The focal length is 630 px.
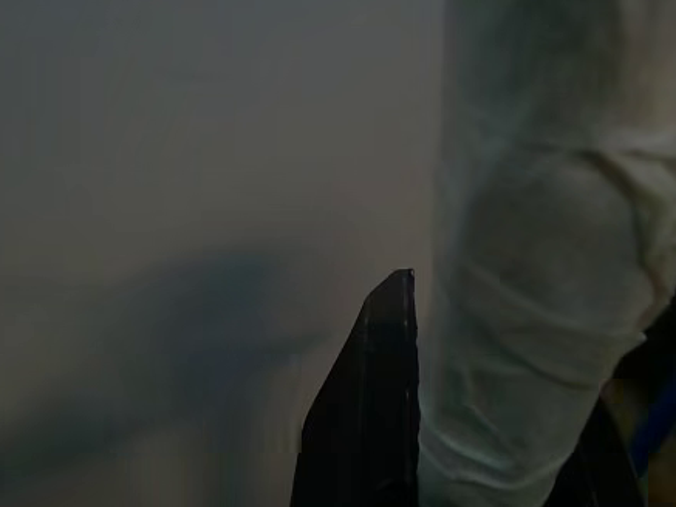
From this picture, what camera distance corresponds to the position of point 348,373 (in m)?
0.078

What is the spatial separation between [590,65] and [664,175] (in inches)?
0.47

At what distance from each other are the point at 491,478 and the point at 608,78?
3.9 cm

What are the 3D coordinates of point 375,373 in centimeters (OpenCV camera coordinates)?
(0.4, 1.4, 7.5)

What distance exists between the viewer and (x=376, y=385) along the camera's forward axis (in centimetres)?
7.3

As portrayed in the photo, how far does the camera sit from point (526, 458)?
0.059 metres

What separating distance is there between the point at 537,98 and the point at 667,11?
0.038 ft

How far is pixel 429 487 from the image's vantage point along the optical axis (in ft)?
0.212

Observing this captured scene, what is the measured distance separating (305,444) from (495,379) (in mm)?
30

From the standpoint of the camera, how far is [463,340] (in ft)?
0.188

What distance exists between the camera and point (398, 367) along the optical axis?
0.076 metres

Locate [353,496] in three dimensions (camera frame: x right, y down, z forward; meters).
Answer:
(0.002, 0.024, 0.064)

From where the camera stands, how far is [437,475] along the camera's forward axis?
0.208 feet

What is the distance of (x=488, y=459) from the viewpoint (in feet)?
0.197
